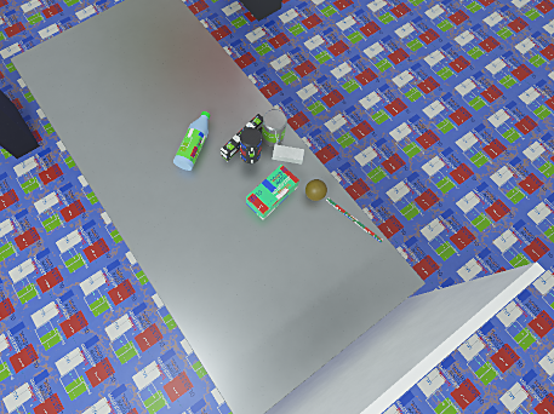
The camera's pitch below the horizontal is 70 deg.
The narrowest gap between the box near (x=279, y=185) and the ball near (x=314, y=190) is 2.5 centimetres.
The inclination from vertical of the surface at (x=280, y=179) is 90 deg.
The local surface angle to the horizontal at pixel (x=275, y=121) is 2 deg.
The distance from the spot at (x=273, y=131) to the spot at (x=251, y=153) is 9.4 centimetres.
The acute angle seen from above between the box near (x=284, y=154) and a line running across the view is 9 deg.
